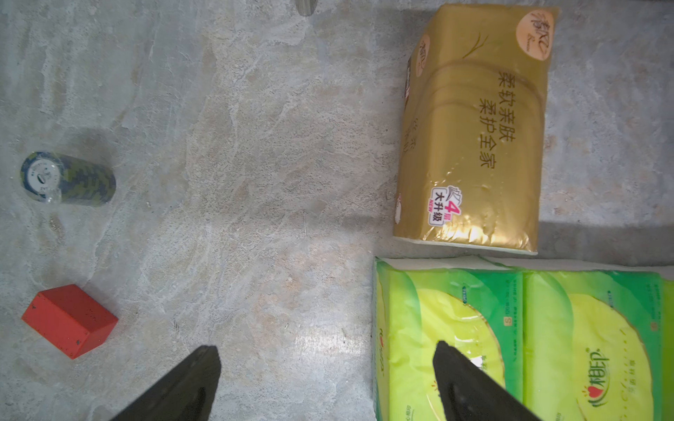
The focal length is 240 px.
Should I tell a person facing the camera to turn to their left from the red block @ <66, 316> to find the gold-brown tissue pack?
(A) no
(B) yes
(B) yes
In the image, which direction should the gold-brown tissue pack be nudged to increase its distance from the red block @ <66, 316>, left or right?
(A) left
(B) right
(B) right
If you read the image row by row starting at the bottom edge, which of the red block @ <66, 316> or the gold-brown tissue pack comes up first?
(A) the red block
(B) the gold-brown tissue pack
(A) the red block
